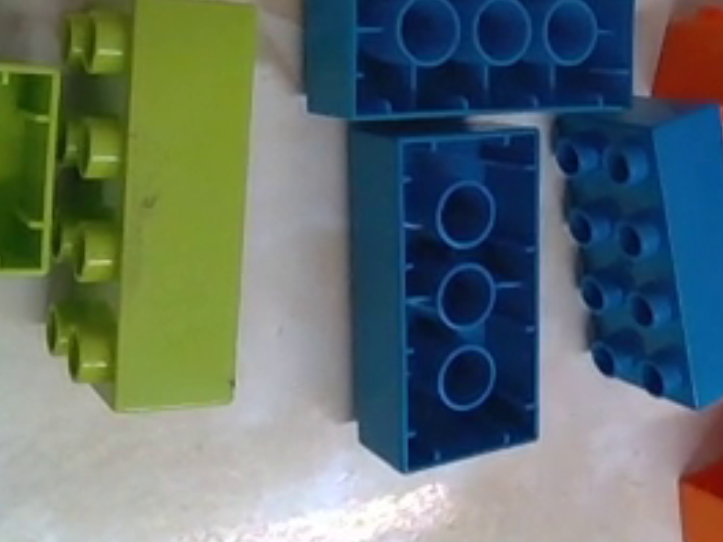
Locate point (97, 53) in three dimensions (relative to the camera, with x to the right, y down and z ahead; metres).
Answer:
(-0.039, -0.032, 0.161)

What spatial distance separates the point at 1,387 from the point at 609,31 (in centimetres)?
13.3

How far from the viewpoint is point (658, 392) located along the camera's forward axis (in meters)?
0.230

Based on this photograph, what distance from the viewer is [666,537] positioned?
0.275 meters

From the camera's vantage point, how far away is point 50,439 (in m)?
0.198

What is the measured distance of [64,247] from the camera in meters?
0.179

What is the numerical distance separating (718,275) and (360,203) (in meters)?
0.078

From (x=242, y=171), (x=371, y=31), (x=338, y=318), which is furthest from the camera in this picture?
(x=338, y=318)

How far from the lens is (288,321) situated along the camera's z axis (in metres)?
0.215

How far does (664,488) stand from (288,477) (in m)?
0.104

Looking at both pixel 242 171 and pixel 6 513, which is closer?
pixel 242 171

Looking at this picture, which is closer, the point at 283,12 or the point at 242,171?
the point at 242,171

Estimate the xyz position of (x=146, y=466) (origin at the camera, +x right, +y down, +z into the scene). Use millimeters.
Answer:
(-39, 36, 208)

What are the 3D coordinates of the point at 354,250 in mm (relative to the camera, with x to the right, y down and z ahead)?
(-1, -4, 213)

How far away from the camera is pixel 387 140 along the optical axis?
195 mm

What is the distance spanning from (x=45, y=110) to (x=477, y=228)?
8.2 cm

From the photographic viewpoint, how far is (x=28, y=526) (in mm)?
200

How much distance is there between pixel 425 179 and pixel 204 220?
0.049 m

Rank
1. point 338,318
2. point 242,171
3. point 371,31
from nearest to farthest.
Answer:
1. point 242,171
2. point 371,31
3. point 338,318

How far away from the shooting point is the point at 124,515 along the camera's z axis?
0.681ft

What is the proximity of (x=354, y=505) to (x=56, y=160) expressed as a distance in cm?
9.7

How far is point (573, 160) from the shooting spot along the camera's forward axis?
23.2 centimetres

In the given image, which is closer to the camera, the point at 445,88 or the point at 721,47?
the point at 445,88
